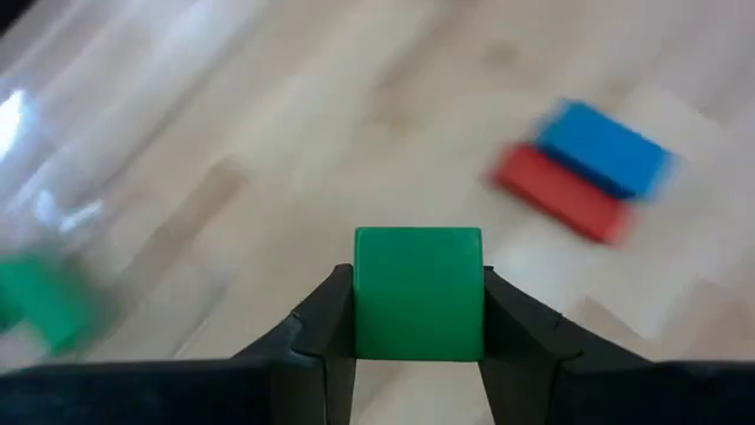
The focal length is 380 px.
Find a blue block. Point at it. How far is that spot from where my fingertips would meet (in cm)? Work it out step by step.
Where the fingertips would meet: at (416, 283), depth ~ 11.0 cm
Blue block: at (585, 141), depth ~ 19.9 cm
Ahead = object depth - fingertip depth = 19.9 - 11.0 = 8.9 cm
Right of the fingertips ~ 9.7 cm
Down from the fingertips ~ -5.8 cm
Distance = sqrt(ahead**2 + right**2 + down**2) = sqrt(8.9**2 + 9.7**2 + (-5.8)**2) = 14.4 cm
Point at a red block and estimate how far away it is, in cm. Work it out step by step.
Location: (562, 194)
Opposite edges: (503, 158), (623, 229)
Size in pixels = sqrt((623 - 503)**2 + (229 - 158)**2) = 139 px
Physical size ~ 7.4 cm
Depth = focal length * physical size / size in pixels = 380 * 7.4 / 139 = 20.2 cm
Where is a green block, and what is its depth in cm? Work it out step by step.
Location: (418, 263)
Opposite edges: (418, 228), (418, 359)
Size in pixels = 359 - 228 = 131 px
Physical size ~ 3.0 cm
Depth = focal length * physical size / size in pixels = 380 * 3.0 / 131 = 8.7 cm
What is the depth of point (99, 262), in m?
0.24
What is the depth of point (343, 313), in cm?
7.8
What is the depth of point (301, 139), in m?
0.24
